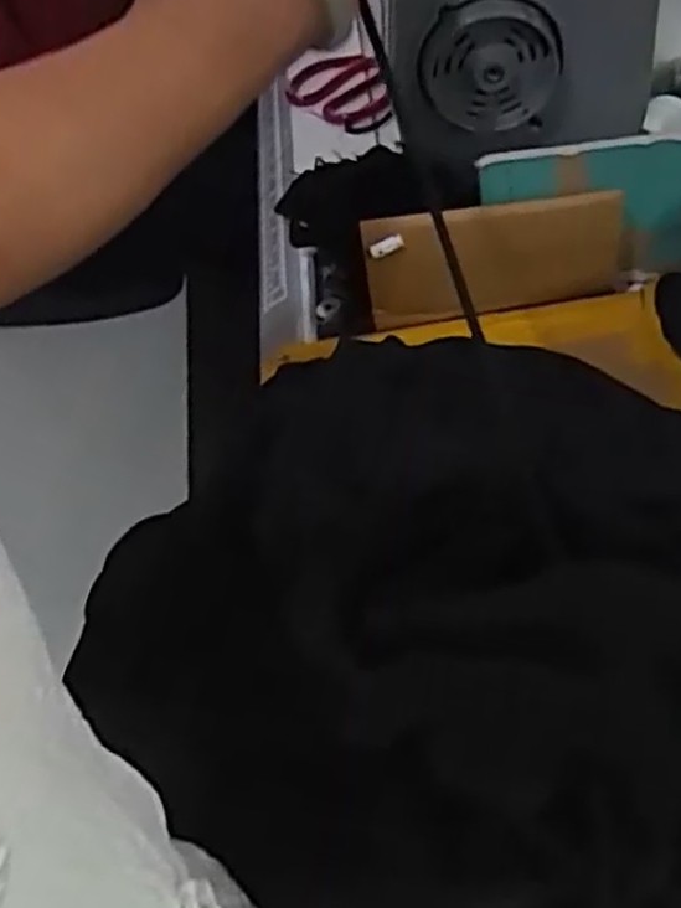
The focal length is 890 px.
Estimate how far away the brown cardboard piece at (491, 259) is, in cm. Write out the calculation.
Endpoints: (365, 275), (623, 240)
Actual size ~ 18.2 cm
Size in the image = sqrt((623 - 365)**2 + (275 - 240)**2) = 260 px
Distance from the camera = focal length * actual size / size in the image = 890 * 18.2 / 260 = 62.3 cm
